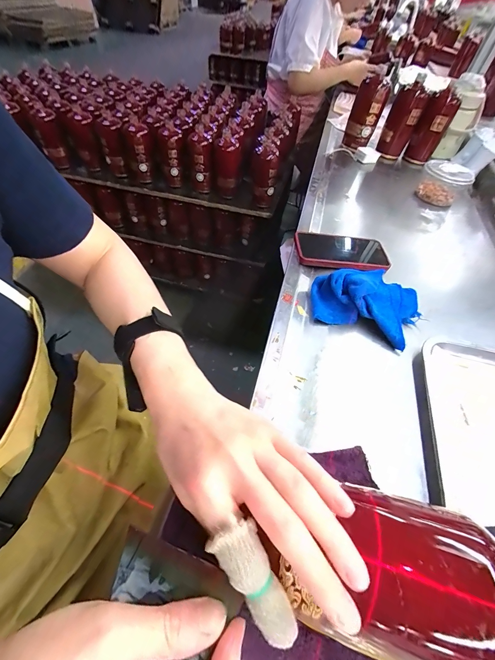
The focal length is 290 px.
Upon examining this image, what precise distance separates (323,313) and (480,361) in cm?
21.9

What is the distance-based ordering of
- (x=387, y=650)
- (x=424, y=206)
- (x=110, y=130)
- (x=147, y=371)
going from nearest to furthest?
1. (x=387, y=650)
2. (x=147, y=371)
3. (x=424, y=206)
4. (x=110, y=130)

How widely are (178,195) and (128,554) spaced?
1.032 meters

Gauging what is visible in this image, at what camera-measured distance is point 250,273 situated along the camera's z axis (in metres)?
1.187

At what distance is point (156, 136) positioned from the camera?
0.975 m

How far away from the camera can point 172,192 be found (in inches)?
39.97

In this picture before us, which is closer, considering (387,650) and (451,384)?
(387,650)

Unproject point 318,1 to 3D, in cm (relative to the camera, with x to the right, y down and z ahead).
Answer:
(25.2, -117.2, 102.6)

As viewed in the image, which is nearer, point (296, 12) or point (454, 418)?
point (454, 418)

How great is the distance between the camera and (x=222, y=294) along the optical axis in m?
1.311

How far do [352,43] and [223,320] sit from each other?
2219mm

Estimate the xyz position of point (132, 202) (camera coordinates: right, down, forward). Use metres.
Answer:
(-0.444, -0.492, 1.107)

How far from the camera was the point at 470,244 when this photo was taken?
32.55 inches

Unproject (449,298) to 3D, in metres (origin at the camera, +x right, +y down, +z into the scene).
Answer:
(0.713, -0.113, 1.016)

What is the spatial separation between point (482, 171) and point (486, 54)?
94.3 cm

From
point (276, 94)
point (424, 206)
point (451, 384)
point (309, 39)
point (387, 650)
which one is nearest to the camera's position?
point (387, 650)

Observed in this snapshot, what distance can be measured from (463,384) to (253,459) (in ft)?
1.204

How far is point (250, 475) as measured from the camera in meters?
0.170

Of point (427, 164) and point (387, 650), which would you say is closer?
point (387, 650)

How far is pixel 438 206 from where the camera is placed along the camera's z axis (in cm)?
72.9

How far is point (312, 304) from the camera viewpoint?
0.443 metres

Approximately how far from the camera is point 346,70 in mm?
1248

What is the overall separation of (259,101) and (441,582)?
1.437m
